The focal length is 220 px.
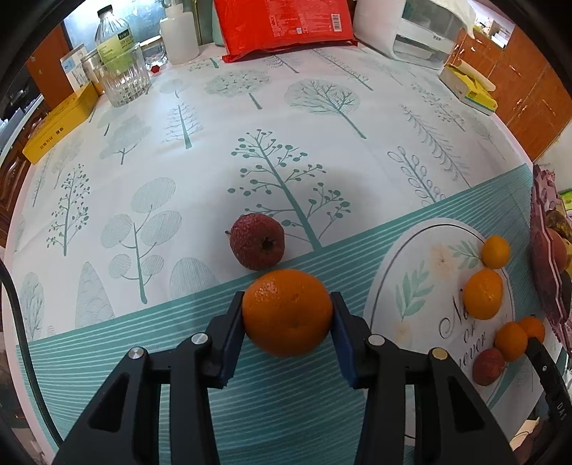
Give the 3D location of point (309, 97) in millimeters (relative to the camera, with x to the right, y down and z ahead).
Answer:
(28, -166, 212)

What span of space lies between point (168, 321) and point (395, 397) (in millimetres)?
133

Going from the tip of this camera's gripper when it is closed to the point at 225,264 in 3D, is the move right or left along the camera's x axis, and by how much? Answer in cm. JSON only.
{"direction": "left", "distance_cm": 3.8}

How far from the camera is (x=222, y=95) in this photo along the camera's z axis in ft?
0.692

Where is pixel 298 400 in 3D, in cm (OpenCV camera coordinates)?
(0.9, 9.7, 10.9)

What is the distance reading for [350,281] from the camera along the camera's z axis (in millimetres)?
138

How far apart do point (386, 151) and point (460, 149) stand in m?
0.142

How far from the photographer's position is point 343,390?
112mm

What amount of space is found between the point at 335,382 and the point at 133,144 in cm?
28.3

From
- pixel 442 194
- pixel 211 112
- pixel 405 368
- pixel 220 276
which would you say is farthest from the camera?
pixel 211 112

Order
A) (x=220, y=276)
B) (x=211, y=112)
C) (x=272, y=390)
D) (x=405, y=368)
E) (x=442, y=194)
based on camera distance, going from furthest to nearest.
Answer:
(x=211, y=112) → (x=442, y=194) → (x=220, y=276) → (x=272, y=390) → (x=405, y=368)

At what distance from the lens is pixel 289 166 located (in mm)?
170

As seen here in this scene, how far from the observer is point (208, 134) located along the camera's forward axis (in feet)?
0.601

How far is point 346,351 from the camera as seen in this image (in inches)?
2.95

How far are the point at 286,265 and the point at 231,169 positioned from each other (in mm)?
90

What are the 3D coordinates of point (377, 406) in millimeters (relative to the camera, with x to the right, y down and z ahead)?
(26, 46, 45)

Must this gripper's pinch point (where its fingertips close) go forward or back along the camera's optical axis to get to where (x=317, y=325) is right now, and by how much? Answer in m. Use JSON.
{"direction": "back", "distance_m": 0.038}

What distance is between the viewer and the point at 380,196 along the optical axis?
164mm

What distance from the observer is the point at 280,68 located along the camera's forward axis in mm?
243

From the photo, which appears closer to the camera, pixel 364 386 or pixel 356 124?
pixel 364 386

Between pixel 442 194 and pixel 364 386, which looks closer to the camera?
pixel 364 386

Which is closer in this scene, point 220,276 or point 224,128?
point 220,276

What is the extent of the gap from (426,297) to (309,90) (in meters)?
0.251

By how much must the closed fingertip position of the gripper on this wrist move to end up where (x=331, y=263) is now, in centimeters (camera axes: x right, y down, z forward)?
(3.1, -2.1, 1.2)

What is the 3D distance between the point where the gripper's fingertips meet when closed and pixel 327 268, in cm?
3.5

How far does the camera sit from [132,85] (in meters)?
0.206

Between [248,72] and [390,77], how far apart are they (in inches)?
9.24
